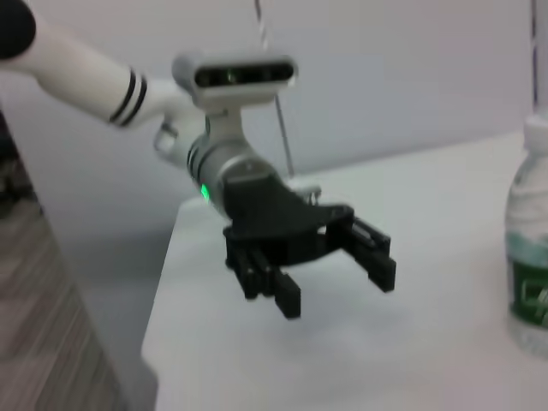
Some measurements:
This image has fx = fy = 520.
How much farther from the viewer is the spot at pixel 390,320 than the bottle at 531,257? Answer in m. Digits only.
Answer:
0.108
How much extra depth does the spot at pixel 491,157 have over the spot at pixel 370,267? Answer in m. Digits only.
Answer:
0.394
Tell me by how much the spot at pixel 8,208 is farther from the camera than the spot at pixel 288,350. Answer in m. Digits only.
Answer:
3.074
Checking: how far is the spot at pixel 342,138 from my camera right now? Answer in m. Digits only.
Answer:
0.856
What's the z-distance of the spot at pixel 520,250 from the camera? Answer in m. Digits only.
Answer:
0.358
